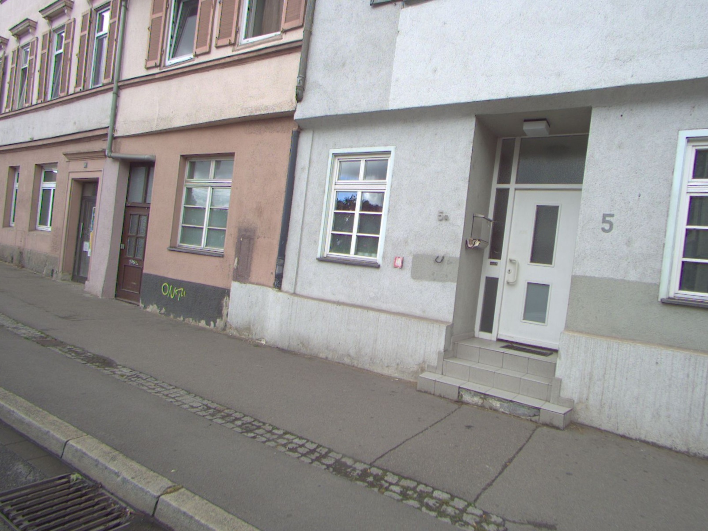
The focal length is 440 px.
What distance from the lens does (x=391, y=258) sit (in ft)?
20.2

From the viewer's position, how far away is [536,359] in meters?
5.21

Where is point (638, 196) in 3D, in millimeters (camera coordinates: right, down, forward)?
(3013, -700, 4448)

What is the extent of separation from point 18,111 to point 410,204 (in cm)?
1395

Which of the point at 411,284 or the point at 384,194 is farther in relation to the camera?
the point at 384,194

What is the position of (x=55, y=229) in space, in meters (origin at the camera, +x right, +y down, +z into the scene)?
(-7.79, -0.89, 12.04)

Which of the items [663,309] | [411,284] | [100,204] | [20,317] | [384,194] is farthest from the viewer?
[100,204]

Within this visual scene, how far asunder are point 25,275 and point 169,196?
5.92 m

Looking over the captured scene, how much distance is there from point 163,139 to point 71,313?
3.69 m

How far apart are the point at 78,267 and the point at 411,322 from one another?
986cm

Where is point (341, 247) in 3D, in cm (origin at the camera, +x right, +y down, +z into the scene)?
(-19, -27, 693)

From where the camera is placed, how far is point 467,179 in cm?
557

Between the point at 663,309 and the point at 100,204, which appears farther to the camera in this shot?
the point at 100,204

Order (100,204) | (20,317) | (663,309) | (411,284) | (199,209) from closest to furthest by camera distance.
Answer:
1. (663,309)
2. (411,284)
3. (20,317)
4. (199,209)
5. (100,204)

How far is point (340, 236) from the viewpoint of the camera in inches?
281

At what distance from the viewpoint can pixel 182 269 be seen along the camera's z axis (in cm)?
873

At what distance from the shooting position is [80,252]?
11.6 meters

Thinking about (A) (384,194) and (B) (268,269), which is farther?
(B) (268,269)

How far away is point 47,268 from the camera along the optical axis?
12.2 metres

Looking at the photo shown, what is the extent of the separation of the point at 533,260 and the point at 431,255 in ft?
4.77

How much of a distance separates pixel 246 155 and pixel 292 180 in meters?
1.29

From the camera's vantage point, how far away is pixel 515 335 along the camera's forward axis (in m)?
5.98

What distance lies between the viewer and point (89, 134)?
35.8ft
